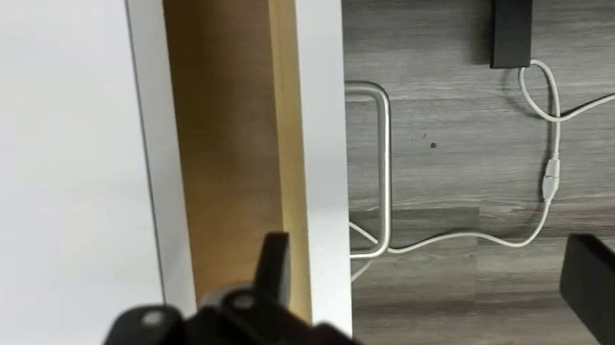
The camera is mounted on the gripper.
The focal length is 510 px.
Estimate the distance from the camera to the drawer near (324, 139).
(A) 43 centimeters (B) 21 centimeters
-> B
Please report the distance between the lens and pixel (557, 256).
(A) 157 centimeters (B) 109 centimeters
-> B
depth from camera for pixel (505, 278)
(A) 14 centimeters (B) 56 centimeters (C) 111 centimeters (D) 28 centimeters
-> C
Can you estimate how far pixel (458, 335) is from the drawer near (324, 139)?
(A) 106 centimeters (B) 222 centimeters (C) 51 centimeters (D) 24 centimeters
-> A
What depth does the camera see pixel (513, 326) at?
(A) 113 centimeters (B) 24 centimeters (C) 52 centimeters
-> A
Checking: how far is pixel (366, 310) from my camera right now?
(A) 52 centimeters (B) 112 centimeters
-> B
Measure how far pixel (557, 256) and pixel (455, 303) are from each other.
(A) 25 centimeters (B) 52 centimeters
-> A
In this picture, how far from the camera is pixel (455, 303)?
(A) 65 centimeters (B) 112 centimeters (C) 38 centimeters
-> B
